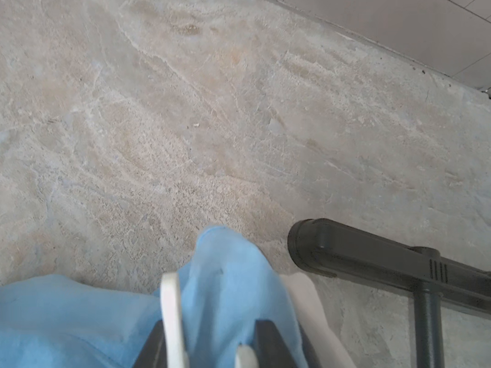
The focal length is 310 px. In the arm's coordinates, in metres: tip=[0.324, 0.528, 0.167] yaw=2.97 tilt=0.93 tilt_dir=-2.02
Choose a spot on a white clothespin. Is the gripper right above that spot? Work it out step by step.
White clothespin: at (175, 323)
Spot straight below the gripper: (215, 334)
Error right in the picture ≈ -0.016 m
Error up in the picture ≈ 0.004 m
Picture right, in the arm's axes = (cos(yaw), sin(yaw)) = (cos(2.97), sin(2.97)) = (-0.985, 0.171)
Picture up, in the arm's axes = (-sin(yaw), cos(yaw)) = (-0.171, -0.985)
Move = error right × picture right + error up × picture up = -0.016 × (-0.985, 0.171) + 0.004 × (-0.171, -0.985) = (0.015, -0.007) m
Target = tip + move = (0.324, 0.528) + (0.015, -0.007) = (0.339, 0.521) m
Distance to move = √(0.015² + (-0.007)²) = 0.017 m
Lined up (within 0.02 m)? 0.017 < 0.02, so yes
